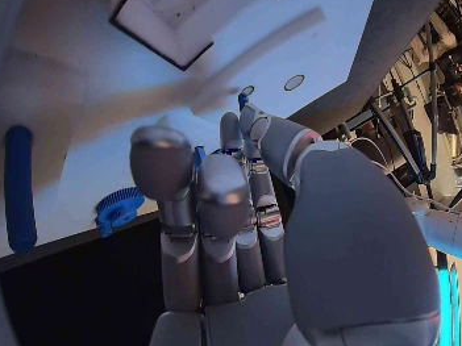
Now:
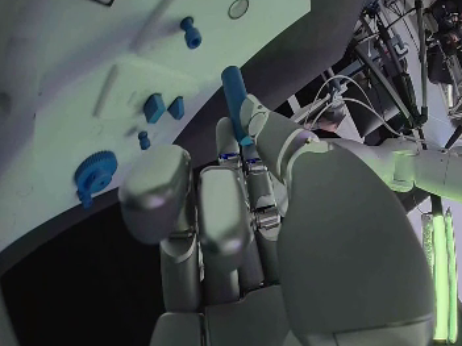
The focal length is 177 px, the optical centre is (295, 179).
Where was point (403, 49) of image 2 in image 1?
[412, 102]
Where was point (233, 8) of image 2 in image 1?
[290, 82]
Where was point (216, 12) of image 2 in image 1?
[275, 84]
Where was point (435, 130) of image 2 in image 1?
[440, 180]
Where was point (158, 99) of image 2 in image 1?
[201, 151]
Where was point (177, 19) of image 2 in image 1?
[240, 86]
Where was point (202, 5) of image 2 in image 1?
[265, 77]
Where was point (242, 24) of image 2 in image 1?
[292, 93]
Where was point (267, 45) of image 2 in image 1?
[303, 108]
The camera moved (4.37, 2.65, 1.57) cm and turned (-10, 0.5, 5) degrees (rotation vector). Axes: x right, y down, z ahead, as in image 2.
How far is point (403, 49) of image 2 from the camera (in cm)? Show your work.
In image 1: (412, 102)
Lens distortion: too large to triangulate
Depth: about 117.5 cm
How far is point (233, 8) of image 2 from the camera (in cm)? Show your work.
In image 1: (290, 82)
Lens distortion: too large to triangulate
Depth: about 13.3 cm
